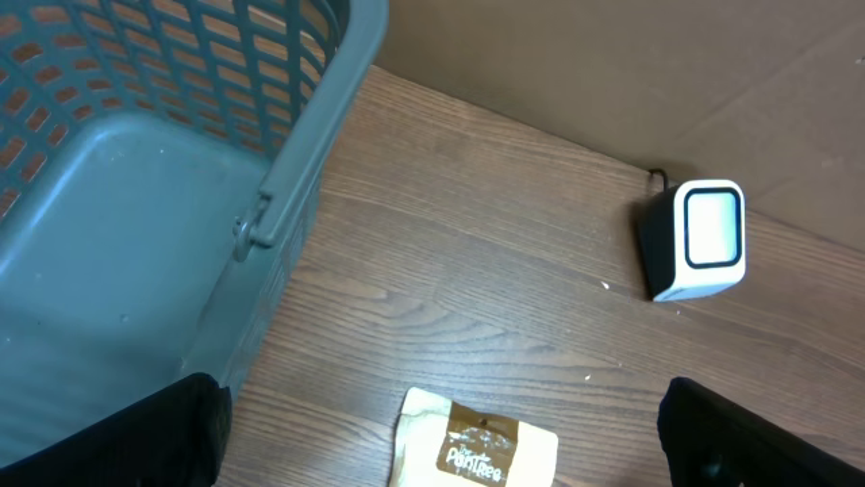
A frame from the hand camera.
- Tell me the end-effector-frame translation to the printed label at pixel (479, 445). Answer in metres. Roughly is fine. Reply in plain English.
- In the end effector's own frame, reaching the printed label at pixel (479, 445) takes a move of 0.04 m to the right, 0.27 m down and 0.21 m forward.
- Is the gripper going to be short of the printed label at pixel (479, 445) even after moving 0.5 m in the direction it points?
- No.
